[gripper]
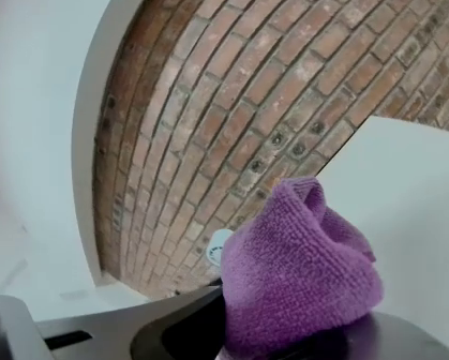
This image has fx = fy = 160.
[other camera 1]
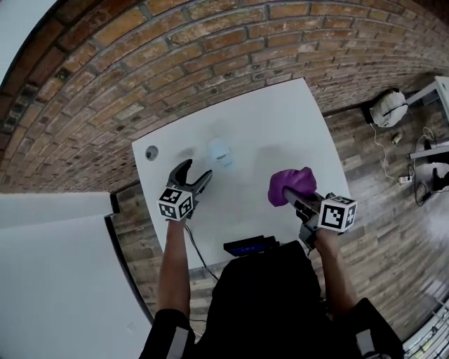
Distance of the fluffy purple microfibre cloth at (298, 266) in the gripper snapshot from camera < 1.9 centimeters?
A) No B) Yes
A
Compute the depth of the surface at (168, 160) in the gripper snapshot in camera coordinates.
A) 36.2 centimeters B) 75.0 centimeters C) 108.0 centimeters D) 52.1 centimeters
D
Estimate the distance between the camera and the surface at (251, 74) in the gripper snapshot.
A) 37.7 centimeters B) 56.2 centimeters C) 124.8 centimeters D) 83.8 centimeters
A
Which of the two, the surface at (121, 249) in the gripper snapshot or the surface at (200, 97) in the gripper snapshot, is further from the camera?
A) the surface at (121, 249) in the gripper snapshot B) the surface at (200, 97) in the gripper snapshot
A
